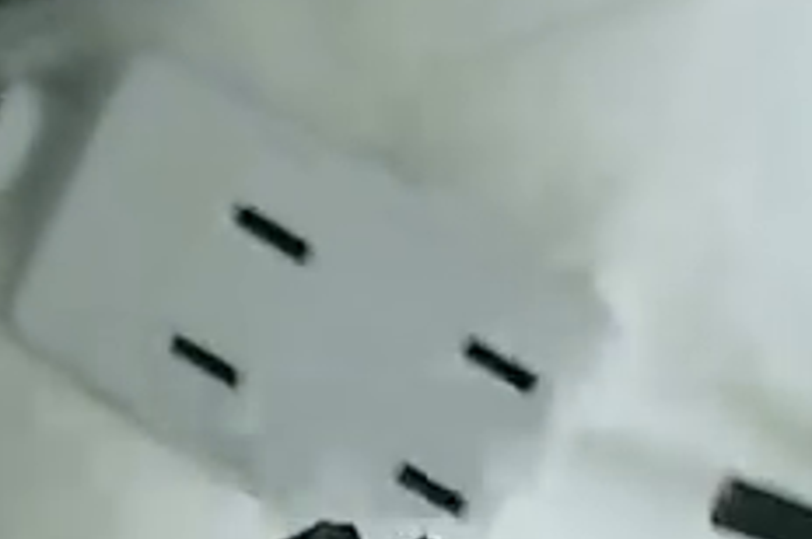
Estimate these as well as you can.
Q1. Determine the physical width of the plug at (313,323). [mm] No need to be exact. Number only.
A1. 33

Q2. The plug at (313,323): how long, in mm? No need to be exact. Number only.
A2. 52

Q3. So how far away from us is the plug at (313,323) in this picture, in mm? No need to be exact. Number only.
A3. 152

